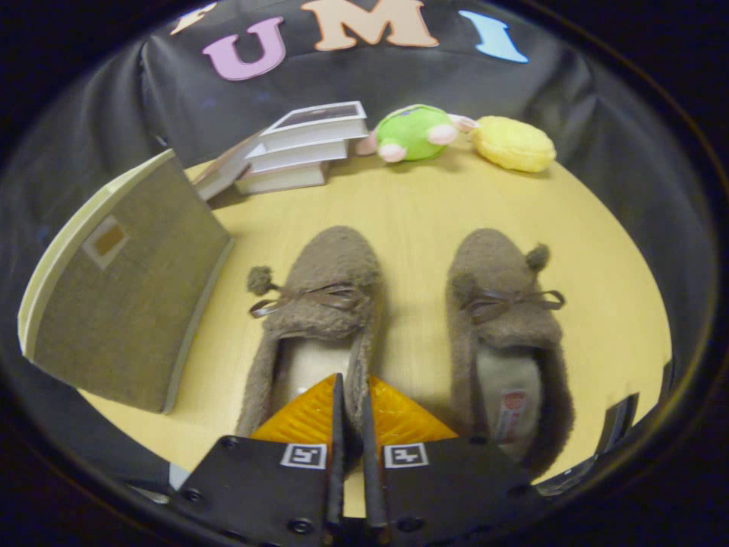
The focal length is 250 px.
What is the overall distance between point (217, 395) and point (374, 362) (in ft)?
0.533

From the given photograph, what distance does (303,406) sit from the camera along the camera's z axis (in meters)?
0.102

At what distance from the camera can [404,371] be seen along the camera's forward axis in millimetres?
190

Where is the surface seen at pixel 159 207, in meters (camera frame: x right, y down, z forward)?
(-0.201, -0.079, 0.175)

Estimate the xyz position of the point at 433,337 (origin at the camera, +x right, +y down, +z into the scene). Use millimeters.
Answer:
(61, 64, 206)

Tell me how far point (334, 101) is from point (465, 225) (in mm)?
666

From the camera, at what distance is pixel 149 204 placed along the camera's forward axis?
6.36 inches

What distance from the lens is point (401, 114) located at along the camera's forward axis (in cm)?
32.2

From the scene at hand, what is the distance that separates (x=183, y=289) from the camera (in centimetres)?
22.2

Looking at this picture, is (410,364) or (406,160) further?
(406,160)

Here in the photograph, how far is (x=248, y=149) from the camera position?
1.319 feet

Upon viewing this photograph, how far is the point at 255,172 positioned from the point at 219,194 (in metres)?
0.115

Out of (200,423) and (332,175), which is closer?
(200,423)

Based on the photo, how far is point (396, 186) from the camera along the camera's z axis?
0.335m

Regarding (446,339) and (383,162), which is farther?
(383,162)

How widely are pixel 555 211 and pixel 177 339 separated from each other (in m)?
0.531

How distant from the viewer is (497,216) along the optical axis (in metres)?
0.282

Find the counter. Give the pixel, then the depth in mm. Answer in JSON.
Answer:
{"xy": [418, 205], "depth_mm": 307}
